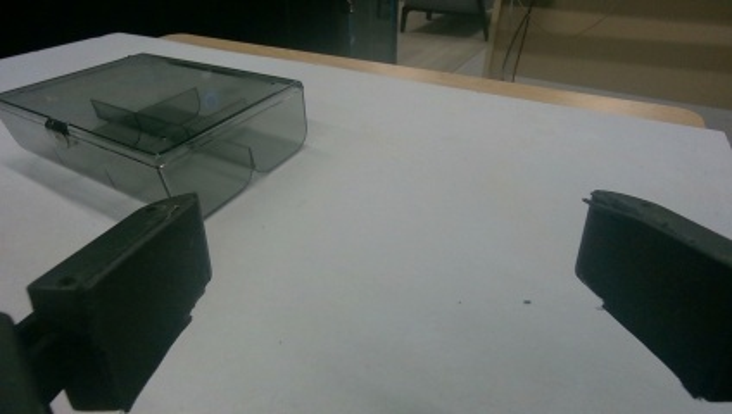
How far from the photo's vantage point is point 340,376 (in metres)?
0.15

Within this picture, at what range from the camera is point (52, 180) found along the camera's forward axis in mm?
262

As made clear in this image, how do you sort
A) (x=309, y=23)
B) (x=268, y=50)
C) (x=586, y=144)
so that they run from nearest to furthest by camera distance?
(x=586, y=144) < (x=268, y=50) < (x=309, y=23)

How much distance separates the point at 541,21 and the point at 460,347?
4.636ft

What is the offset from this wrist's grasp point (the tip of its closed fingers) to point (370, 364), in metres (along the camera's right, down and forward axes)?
(-0.007, 0.057, 0.038)

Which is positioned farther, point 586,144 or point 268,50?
point 268,50

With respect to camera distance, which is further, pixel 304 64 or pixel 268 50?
pixel 268 50

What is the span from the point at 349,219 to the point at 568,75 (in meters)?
1.37

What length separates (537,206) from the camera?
0.23 metres

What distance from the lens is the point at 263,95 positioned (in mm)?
256

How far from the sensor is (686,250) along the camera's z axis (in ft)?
0.20

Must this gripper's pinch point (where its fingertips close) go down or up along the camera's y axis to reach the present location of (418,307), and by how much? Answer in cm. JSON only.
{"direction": "down", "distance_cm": 4.0}

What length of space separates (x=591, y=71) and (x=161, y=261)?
1506 millimetres

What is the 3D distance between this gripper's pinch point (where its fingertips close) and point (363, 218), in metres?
0.11

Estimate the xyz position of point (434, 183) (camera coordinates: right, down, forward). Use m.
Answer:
(0.046, -0.015, 0.252)

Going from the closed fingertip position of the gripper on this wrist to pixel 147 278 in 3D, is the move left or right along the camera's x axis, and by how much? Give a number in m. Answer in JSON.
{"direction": "left", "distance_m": 0.048}

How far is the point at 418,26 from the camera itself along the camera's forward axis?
140.25 inches

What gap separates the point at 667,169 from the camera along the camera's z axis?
26.1 centimetres

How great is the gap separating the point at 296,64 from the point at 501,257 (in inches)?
14.55

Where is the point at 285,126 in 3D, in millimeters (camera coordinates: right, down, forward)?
(-57, -57, 268)

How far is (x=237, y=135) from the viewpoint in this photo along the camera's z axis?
23.3 centimetres

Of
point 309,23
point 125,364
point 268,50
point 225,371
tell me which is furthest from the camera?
point 309,23

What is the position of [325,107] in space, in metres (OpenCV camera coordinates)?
(-0.038, -0.094, 0.356)

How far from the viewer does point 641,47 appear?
1157 mm

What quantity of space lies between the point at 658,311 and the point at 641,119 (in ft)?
1.08

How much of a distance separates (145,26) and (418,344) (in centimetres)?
105.9

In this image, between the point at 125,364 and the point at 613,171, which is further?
the point at 613,171
